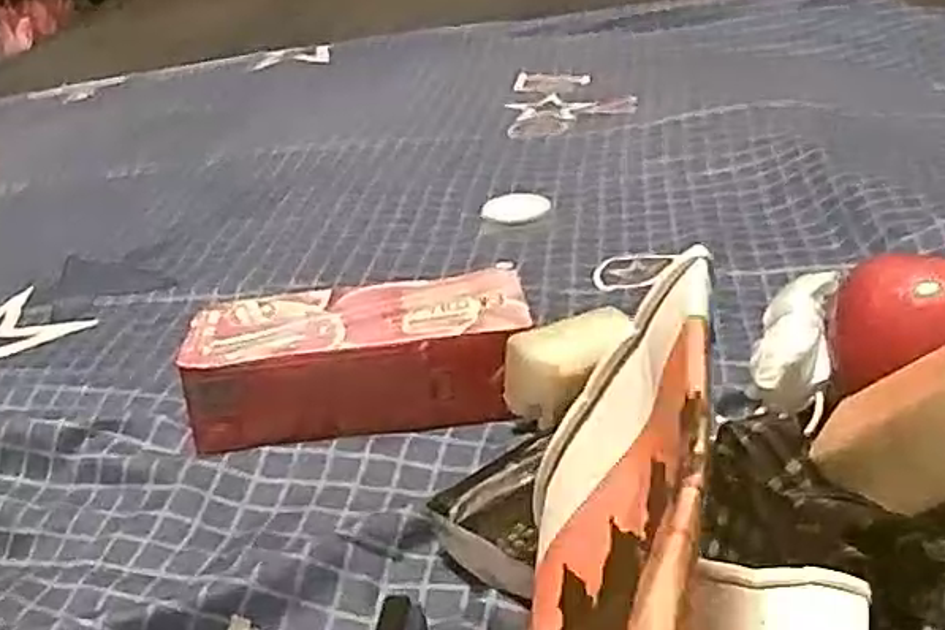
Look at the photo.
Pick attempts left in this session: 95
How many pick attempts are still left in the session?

There are 95 pick attempts left.

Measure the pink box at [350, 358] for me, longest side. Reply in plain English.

12.0 centimetres, roughly.

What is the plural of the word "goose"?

The plural of "goose" is "geese".

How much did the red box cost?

I can't tell its price from the photo.

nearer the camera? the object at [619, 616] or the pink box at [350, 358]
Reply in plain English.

Should be the object at [619, 616].

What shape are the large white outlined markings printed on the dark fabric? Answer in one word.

Stars

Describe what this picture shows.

A long red box, a pale block, a small white disc, a round red object and other assorted items are lying on a blue-grey patterned cloth.

